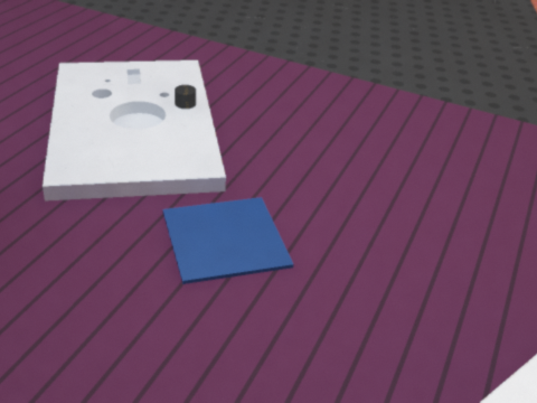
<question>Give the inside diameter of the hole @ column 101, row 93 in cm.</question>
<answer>1.5</answer>
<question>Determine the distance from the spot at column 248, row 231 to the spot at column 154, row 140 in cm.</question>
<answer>10.0</answer>
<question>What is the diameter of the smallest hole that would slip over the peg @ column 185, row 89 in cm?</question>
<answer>1.6</answer>
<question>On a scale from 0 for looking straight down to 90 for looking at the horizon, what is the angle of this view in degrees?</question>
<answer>53</answer>
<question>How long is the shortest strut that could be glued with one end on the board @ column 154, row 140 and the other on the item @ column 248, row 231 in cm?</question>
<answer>1.3</answer>
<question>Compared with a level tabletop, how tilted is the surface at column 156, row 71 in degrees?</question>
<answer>0</answer>
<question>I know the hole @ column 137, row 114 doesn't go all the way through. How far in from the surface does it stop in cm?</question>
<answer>1.0</answer>
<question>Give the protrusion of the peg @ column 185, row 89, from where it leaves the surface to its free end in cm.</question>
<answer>1.2</answer>
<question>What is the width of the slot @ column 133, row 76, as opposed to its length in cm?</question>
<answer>1.0</answer>
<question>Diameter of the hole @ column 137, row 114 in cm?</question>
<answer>3.9</answer>
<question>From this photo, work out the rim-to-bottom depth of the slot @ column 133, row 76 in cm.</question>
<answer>0.5</answer>
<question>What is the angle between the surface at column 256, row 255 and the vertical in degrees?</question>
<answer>90</answer>
